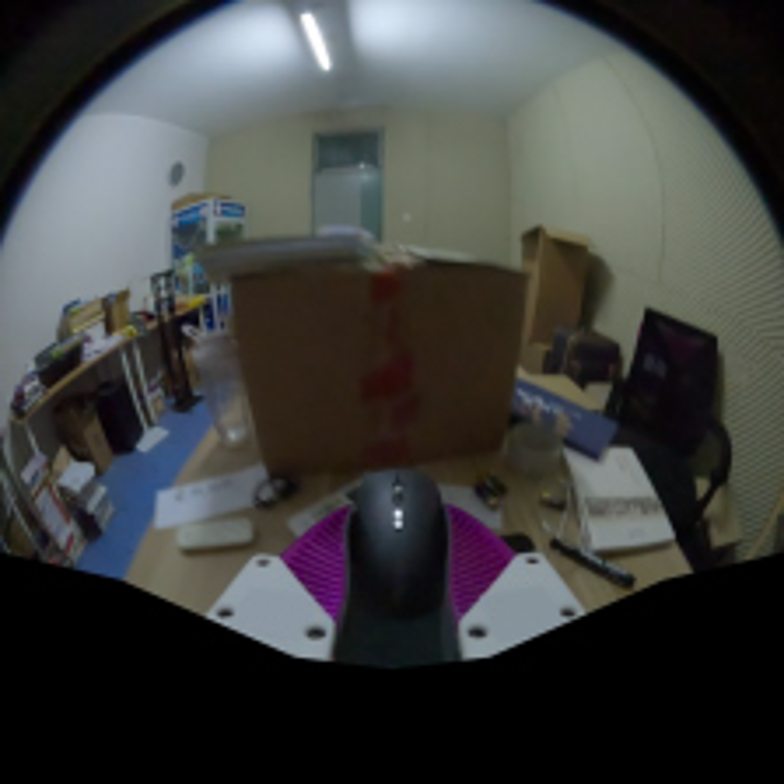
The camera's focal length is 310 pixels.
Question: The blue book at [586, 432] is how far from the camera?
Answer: 52.1 cm

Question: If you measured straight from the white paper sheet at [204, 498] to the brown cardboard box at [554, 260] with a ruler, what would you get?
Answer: 217.6 cm

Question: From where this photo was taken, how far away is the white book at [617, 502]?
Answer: 35.6 cm

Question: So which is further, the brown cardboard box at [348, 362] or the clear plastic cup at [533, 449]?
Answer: The clear plastic cup

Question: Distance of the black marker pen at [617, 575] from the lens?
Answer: 24.4 cm

